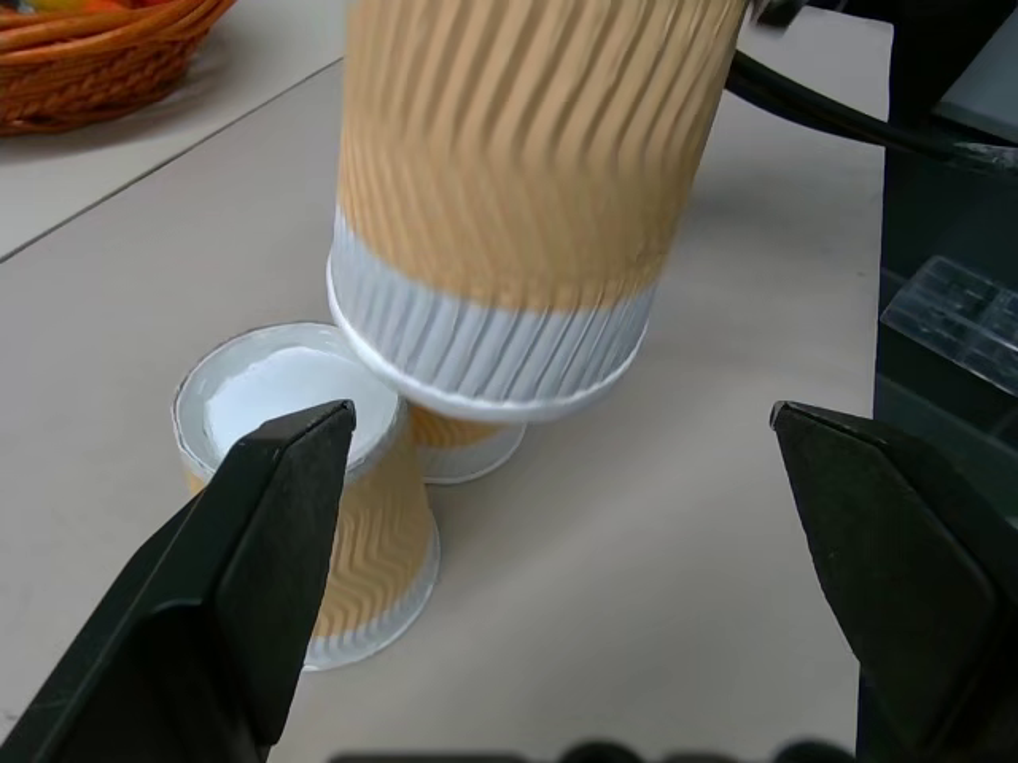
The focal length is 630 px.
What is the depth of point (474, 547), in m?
0.208
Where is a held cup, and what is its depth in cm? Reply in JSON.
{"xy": [525, 189], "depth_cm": 9.9}
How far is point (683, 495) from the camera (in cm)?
22.7
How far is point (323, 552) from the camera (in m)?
0.087
